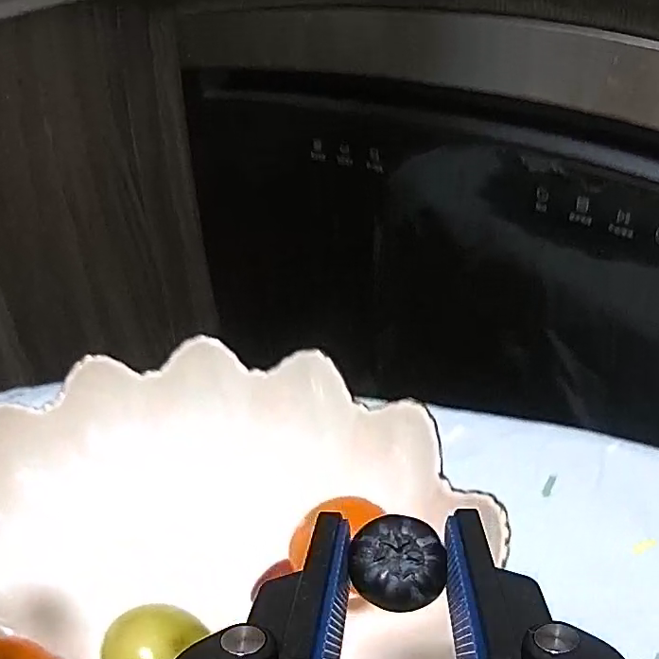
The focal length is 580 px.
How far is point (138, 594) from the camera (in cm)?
24.7
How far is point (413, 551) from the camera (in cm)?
11.5
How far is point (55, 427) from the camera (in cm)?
26.4
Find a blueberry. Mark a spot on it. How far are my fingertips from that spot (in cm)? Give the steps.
Where the fingertips would meet: pixel (400, 537), depth ≈ 12.9 cm
Blueberry: pixel (399, 566), depth ≈ 11.3 cm
Ahead = object depth - fingertip depth = 11.3 - 12.9 = -1.6 cm
Right of the fingertips ≈ 0.0 cm
Down from the fingertips ≈ 0.2 cm
Total distance = √(ahead² + right² + down²) = √((-1.6)² + 0.0² + 0.2²) = 1.6 cm
